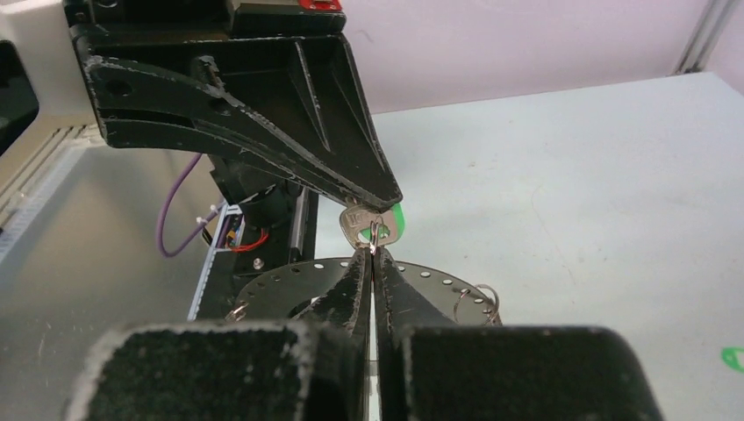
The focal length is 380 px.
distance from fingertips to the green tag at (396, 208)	2.8 cm
